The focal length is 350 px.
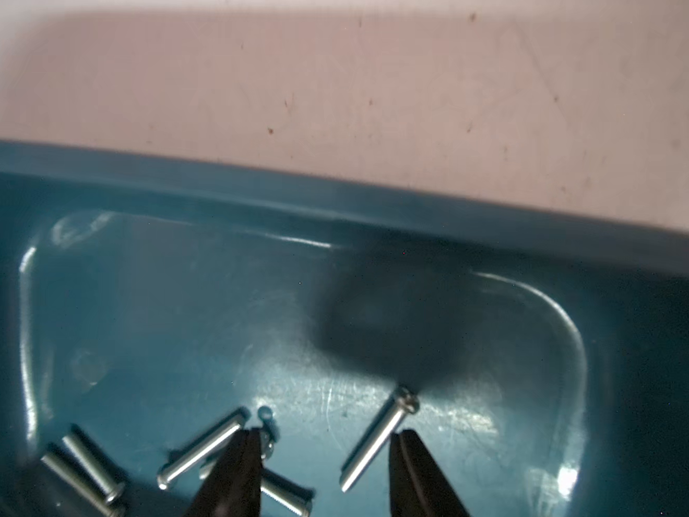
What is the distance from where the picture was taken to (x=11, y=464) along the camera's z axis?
0.154m

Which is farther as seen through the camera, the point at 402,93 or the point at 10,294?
the point at 10,294

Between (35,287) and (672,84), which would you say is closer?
(672,84)

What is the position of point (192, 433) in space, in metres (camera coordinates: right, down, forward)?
(-0.062, 0.066, 0.141)

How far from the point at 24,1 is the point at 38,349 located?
0.424 ft

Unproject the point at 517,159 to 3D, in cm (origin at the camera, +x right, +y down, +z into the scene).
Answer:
(5.3, -2.9, 11.0)

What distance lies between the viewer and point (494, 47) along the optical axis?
10.7 centimetres

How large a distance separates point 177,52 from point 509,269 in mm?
131

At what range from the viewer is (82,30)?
0.124 metres

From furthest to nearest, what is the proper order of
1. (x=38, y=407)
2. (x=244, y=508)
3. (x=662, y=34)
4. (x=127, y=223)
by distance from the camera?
(x=38, y=407) > (x=127, y=223) > (x=662, y=34) > (x=244, y=508)

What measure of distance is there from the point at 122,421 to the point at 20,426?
54 mm

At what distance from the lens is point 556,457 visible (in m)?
0.119

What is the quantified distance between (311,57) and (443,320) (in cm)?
9.2

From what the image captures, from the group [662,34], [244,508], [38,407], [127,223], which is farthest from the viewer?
[38,407]

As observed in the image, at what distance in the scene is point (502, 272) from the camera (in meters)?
0.112

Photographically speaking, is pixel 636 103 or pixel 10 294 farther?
pixel 10 294

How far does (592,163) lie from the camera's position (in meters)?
0.108

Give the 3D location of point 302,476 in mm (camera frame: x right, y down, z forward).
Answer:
(-16, 78, 136)

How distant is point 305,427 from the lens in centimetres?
13.2

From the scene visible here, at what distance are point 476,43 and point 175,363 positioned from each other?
14.9cm

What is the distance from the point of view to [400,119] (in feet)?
0.372

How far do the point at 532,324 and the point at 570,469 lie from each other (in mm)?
48

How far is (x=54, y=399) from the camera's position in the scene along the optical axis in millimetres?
150
